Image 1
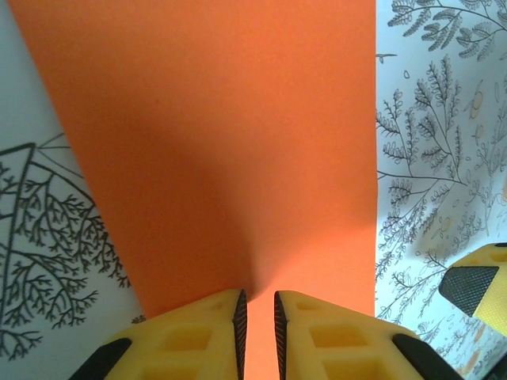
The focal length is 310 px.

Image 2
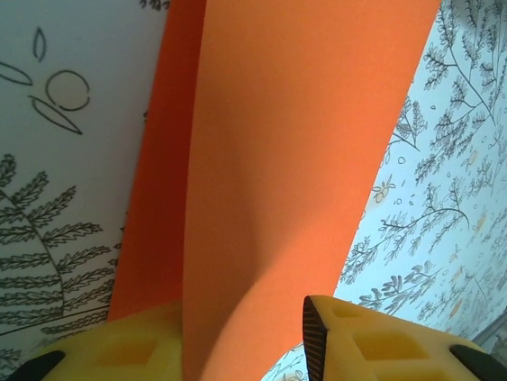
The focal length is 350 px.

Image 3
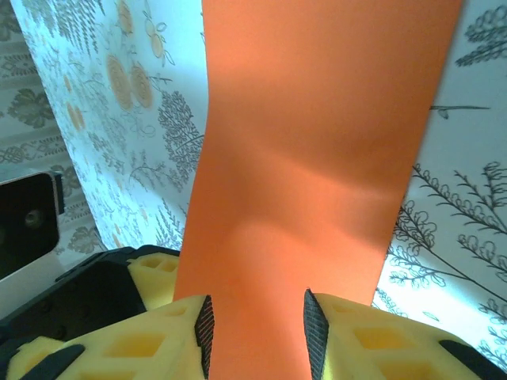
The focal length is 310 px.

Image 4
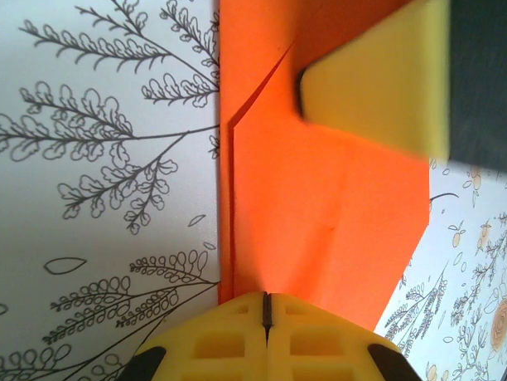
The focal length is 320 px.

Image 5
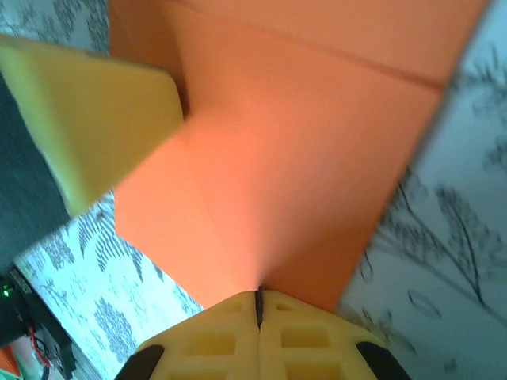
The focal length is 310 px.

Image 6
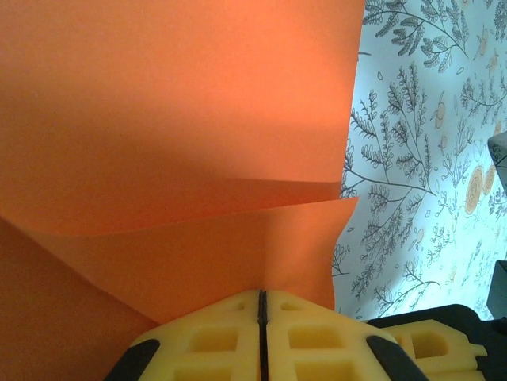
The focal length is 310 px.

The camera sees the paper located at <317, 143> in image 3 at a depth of four inches.
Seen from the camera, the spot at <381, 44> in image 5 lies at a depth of two inches.
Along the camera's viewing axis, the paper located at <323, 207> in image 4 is four inches out.
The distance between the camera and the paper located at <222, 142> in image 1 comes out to three inches.
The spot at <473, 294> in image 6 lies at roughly twelve inches from the camera.
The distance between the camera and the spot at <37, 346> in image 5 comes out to thirteen inches.
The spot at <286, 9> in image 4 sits three inches from the camera.
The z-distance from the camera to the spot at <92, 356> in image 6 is three inches.
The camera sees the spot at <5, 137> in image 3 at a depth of twenty-one inches.
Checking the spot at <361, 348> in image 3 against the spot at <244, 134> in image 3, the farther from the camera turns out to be the spot at <244, 134> in image 3.
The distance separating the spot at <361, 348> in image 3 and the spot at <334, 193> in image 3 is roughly two inches.
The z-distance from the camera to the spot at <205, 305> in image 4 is three inches.
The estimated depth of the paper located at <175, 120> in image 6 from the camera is three inches.
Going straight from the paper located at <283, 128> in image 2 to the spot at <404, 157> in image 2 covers three inches.
